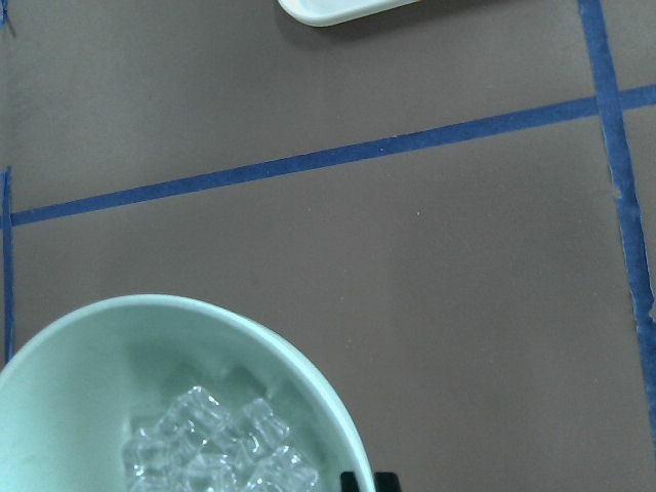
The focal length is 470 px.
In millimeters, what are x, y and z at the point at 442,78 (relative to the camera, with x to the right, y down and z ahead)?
(62, -92, 262)

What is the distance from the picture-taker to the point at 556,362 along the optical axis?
0.766 feet

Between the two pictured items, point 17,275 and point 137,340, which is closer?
point 137,340

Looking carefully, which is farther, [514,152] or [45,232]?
[45,232]

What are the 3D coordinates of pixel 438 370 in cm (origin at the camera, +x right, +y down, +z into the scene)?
(5.8, 6.7, 25.1)

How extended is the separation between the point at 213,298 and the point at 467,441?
0.168 metres

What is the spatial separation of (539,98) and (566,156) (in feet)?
0.109

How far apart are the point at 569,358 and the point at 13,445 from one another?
0.809 feet

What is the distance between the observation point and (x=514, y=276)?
0.796 ft

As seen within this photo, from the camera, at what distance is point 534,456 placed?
0.233 m

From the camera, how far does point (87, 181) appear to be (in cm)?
33.7

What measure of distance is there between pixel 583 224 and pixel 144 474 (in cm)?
23.2

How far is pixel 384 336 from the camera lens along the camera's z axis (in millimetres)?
261

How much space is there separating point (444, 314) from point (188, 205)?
17.5cm

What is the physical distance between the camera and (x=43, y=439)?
0.188m

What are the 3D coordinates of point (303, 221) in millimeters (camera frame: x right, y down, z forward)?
(-15, -13, 282)

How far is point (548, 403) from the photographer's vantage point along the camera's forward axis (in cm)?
23.3

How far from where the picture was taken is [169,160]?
0.316 m

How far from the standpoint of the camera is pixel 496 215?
0.248 meters

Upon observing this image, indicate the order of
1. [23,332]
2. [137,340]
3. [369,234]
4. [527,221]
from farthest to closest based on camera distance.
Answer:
[23,332], [369,234], [527,221], [137,340]

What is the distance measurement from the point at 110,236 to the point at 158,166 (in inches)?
2.35

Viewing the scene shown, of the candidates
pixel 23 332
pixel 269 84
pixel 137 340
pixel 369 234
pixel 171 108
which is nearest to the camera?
pixel 137 340

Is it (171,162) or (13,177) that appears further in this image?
(13,177)
